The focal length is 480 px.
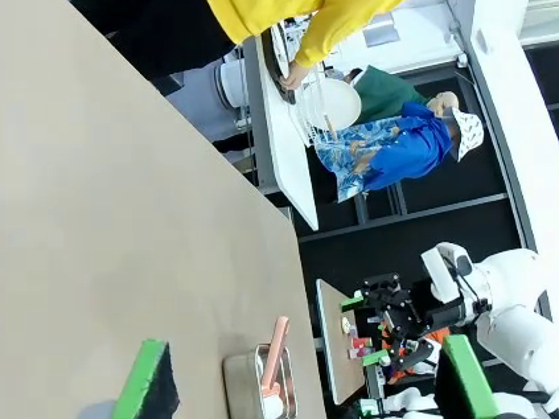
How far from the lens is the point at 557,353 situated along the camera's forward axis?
0.615 meters

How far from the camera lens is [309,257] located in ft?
13.461

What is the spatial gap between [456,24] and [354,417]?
3373 millimetres

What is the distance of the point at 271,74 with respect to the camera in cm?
167.7

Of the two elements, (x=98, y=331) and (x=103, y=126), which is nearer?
(x=98, y=331)

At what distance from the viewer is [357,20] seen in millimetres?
1164

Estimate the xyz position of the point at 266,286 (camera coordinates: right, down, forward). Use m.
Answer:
(-0.027, 0.154, 0.959)

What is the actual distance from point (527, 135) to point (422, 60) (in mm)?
1121

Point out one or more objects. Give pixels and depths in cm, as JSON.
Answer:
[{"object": "steel pan", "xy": [241, 401], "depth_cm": 61.6}, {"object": "table", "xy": [37, 221], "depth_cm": 35.8}]

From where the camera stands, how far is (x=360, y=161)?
2227 millimetres

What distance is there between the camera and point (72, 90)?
0.438 m

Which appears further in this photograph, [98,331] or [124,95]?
[124,95]

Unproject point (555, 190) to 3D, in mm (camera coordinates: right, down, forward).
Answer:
(2198, -153, 3397)

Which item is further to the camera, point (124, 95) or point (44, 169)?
point (124, 95)

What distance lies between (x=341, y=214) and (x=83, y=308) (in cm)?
374.5

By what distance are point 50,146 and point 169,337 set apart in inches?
10.09

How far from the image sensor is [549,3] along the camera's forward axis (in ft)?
11.502

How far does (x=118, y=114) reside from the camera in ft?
1.718
